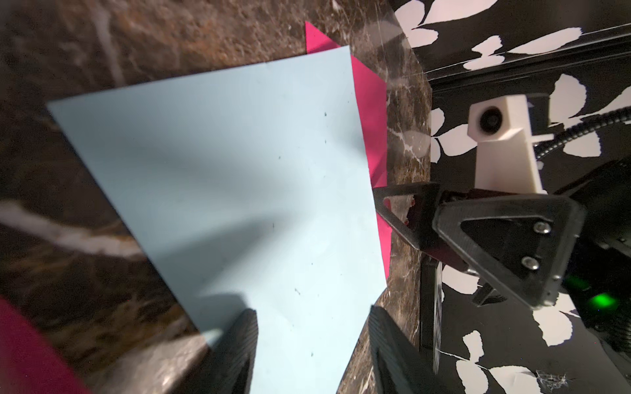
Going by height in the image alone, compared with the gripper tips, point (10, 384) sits lower.
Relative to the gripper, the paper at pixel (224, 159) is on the left.
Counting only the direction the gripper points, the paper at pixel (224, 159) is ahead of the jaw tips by 2 cm.
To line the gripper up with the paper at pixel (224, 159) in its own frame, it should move 3 cm left and 6 cm up.
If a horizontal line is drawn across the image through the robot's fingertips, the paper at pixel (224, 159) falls above it.
